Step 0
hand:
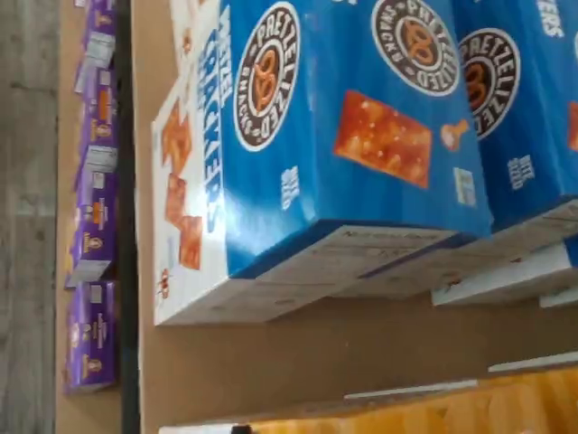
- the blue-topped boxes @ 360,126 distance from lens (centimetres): 17.4
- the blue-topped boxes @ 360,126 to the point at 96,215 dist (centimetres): 69.8
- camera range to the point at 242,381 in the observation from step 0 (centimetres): 35.4
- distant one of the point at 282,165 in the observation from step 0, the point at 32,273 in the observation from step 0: point at 32,273 in the observation from step 0
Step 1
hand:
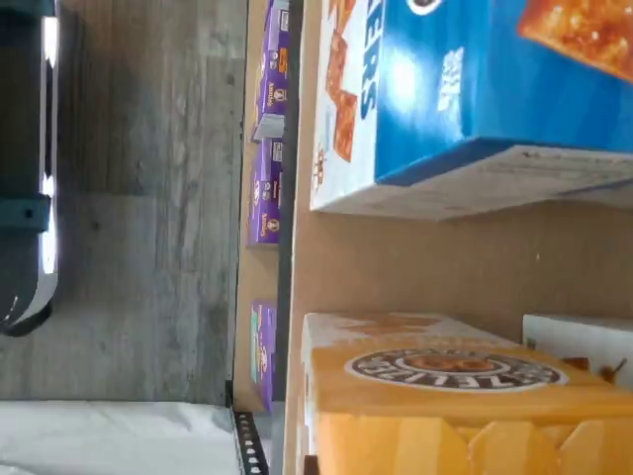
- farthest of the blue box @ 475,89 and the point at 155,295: point at 155,295
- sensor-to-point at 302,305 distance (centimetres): 32.9
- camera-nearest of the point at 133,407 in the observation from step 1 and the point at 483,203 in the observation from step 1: point at 483,203 in the observation from step 1
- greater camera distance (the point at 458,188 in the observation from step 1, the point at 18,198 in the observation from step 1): point at 18,198 in the observation from step 1
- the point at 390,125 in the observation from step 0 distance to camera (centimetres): 17.9
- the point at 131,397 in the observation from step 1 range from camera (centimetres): 100.1
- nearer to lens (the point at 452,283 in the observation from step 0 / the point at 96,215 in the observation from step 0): point at 452,283 in the observation from step 0
